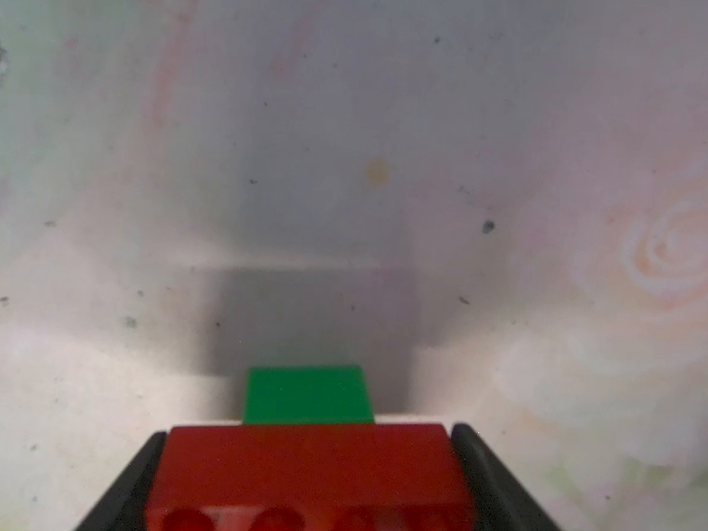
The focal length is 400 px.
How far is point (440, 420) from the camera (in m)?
0.12
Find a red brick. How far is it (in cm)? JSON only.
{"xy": [303, 457], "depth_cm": 8.1}
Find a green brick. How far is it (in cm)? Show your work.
Location: (308, 396)
Endpoints: (245, 397), (368, 394)
Span in the image = sqrt((368 - 245)^2 + (397 - 394)^2) = 123 px
Actual span ≈ 3.2 cm
Depth = focal length * actual span / span in the image = 400 * 3.2 / 123 = 10.4 cm
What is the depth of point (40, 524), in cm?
12.5
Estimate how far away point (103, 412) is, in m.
0.11
